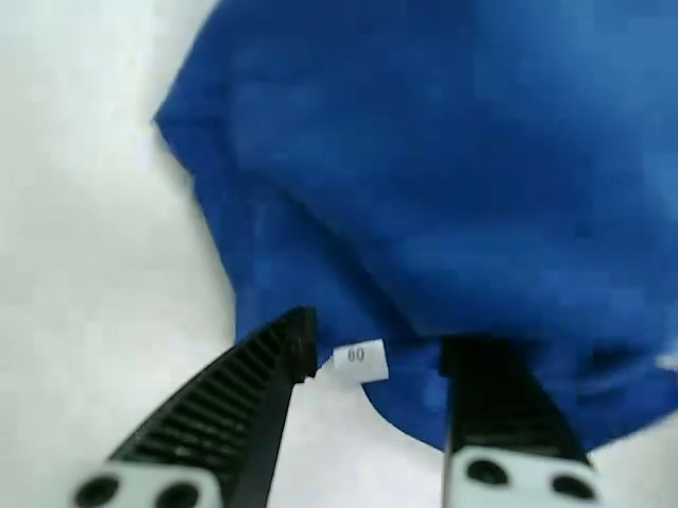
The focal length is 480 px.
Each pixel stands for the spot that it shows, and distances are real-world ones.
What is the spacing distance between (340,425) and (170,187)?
0.11 metres

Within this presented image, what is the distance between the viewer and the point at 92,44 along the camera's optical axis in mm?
174

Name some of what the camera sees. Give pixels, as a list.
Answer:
- crumpled blue shirt (445, 158)

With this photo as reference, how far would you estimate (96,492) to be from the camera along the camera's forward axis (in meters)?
0.07

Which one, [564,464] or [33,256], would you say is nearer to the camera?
[564,464]

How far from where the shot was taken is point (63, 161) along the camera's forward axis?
0.18 meters

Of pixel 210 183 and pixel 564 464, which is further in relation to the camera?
pixel 210 183

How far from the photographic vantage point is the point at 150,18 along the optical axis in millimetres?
171

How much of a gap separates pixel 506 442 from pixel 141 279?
5.94 inches

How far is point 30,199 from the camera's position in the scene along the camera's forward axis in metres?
0.18

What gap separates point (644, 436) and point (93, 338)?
0.714 ft

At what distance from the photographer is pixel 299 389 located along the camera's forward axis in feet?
0.62

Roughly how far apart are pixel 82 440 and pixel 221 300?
88mm

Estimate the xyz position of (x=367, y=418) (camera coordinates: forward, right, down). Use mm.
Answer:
(189, 11, 65)

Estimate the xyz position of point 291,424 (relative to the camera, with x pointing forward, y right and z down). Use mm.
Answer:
(192, -19, 68)

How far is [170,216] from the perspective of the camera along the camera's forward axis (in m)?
0.18

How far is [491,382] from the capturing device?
9.8 centimetres
